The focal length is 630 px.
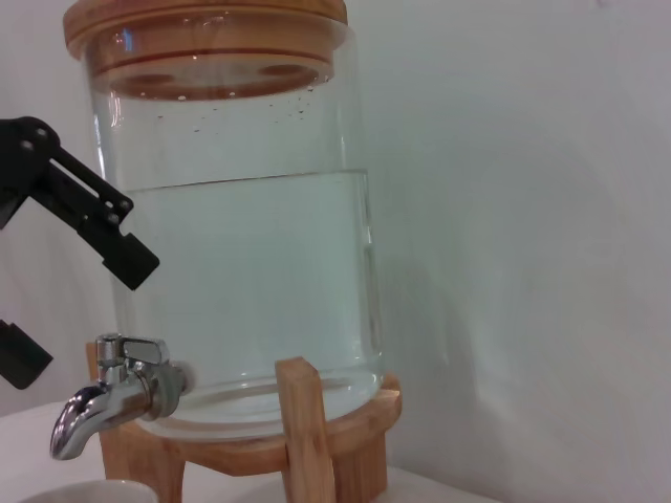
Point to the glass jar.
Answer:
[242,263]

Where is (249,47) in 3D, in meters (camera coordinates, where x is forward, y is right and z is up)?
(0.303, -0.044, 0.098)

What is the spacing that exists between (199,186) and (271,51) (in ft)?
0.241

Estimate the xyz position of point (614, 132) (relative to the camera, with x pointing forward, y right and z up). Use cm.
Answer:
(35.9, 15.3, 6.8)

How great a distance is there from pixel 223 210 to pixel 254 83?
64 mm

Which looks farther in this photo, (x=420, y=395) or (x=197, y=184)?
(x=420, y=395)

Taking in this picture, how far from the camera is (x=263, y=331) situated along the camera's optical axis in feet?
1.051

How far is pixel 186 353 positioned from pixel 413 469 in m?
0.257

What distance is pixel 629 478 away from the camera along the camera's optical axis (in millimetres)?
387

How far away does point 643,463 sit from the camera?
0.380 m

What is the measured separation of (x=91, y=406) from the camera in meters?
0.298

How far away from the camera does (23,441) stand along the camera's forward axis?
2.125 feet

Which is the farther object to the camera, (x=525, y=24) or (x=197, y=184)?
(x=525, y=24)

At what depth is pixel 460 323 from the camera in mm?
452

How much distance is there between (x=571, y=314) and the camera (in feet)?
1.293

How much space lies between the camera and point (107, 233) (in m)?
0.288

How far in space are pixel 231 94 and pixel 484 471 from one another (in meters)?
0.318

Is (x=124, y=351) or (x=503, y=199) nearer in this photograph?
(x=124, y=351)

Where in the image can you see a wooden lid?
(204,25)
